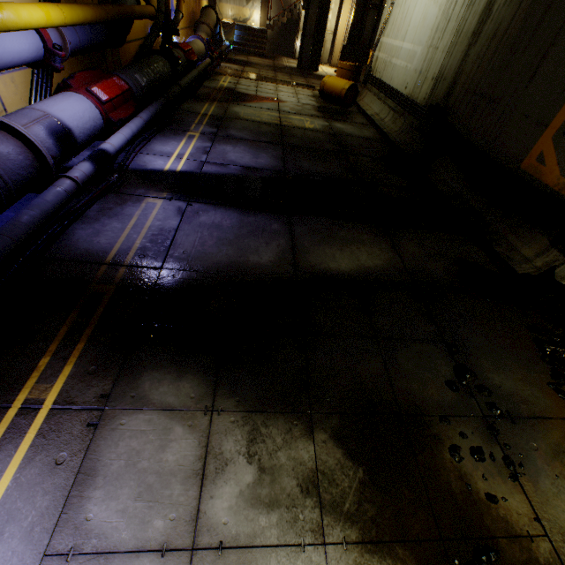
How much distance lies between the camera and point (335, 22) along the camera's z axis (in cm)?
1809

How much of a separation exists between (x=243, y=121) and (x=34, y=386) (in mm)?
7302

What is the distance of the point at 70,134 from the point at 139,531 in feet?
15.8

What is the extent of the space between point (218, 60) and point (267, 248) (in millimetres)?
14229

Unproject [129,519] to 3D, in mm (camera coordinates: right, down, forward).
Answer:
(-875, 1354, 1613)

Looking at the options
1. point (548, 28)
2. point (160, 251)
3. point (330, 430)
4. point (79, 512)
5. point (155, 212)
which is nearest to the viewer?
point (79, 512)

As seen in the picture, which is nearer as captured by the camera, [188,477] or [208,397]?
[188,477]

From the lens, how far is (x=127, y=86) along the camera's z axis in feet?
18.5

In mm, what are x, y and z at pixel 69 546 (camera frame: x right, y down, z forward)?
(-1134, 1407, 1503)

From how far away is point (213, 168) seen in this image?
5.09m

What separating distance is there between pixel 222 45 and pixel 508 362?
801 inches

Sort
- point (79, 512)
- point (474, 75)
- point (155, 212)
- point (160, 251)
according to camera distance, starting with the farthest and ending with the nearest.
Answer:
point (474, 75) → point (155, 212) → point (160, 251) → point (79, 512)

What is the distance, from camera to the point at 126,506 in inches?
65.0

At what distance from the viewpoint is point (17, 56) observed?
3688 mm

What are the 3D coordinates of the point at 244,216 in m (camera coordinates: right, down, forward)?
(-0.55, -0.95, 4.08)

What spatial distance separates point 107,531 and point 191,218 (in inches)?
127

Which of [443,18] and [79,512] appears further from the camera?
[443,18]

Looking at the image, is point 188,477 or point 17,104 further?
point 17,104

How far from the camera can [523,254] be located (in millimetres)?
4246

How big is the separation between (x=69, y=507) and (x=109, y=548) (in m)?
0.33

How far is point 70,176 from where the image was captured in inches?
139

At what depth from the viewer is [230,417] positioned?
2.09 meters

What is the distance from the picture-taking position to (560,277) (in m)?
3.79
